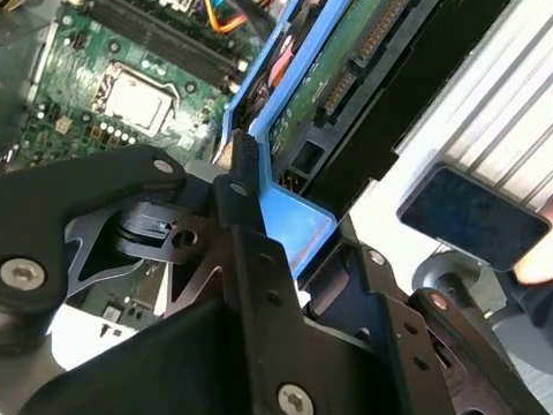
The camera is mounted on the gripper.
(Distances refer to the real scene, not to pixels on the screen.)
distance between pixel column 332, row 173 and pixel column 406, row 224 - 15.3 inches
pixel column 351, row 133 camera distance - 5.3 inches
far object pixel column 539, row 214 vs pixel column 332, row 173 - pixel column 539, row 214
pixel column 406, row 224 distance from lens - 19.9 inches
